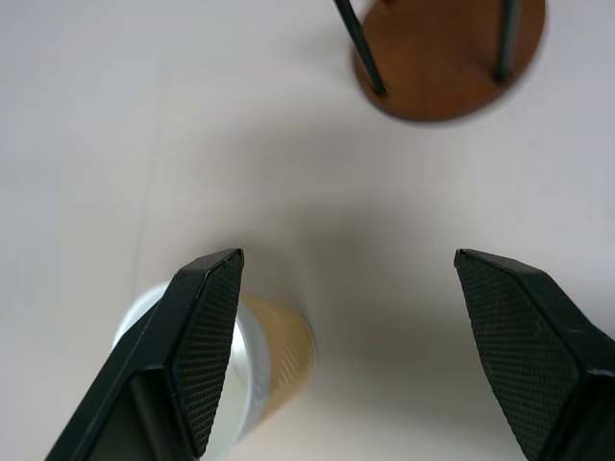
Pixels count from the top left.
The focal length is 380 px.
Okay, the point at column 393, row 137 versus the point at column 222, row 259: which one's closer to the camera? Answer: The closer one is the point at column 222, row 259.
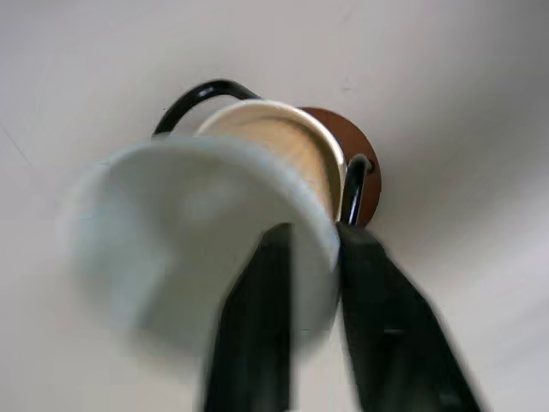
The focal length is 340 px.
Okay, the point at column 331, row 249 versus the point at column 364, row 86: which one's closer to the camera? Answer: The closer one is the point at column 331, row 249.
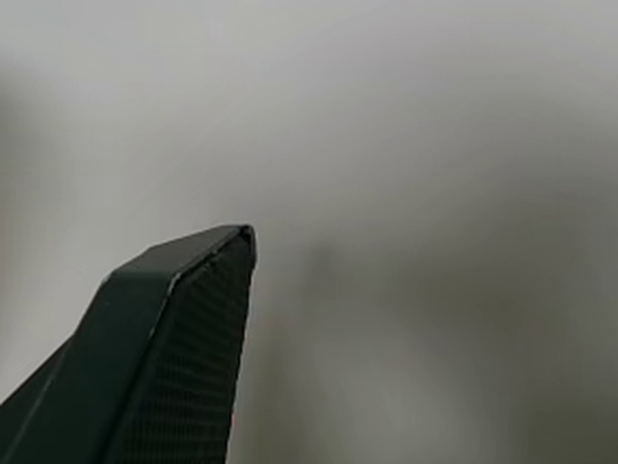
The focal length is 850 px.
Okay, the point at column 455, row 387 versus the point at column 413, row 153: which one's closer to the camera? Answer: The closer one is the point at column 455, row 387.
